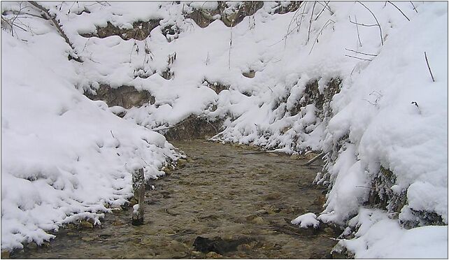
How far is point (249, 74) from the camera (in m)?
8.07
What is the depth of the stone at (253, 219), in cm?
311.5
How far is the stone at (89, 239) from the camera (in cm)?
270.1
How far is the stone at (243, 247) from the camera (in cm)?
259.6
